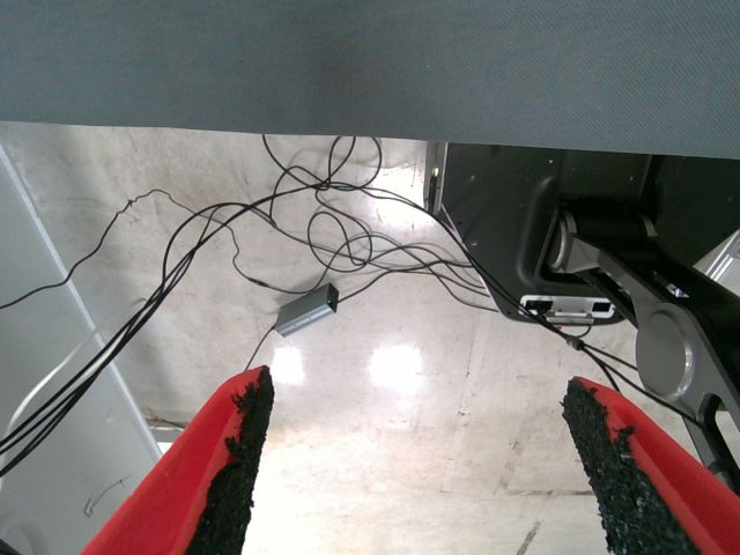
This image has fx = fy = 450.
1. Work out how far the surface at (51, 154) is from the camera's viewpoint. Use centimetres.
115.8 centimetres
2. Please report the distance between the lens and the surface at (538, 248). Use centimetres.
90.9 centimetres
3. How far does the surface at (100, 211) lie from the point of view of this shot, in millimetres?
1259 millimetres
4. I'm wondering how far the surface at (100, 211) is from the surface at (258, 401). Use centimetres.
141.5 centimetres
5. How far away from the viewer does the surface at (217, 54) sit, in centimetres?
17.5 centimetres
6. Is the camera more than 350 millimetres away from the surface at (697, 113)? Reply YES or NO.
NO
